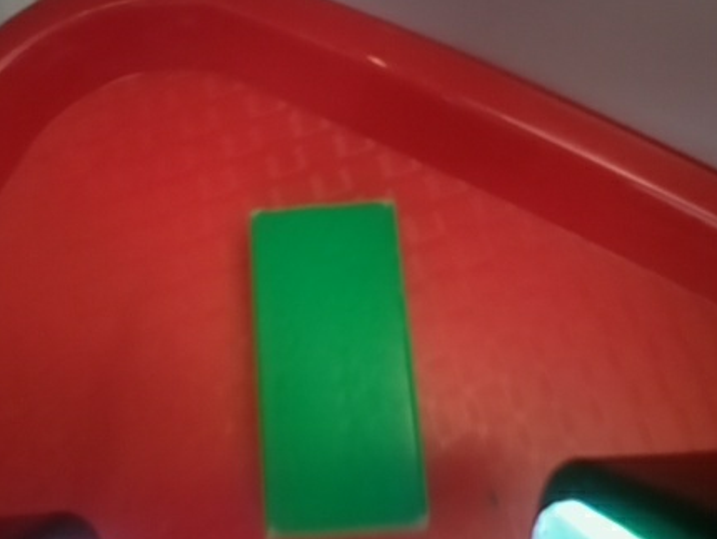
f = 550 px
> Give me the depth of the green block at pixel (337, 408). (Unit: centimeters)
I'd estimate 9.9 cm.
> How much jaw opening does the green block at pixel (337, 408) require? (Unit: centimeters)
2.8 cm wide.
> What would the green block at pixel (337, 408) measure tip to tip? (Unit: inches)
About 2.4 in.
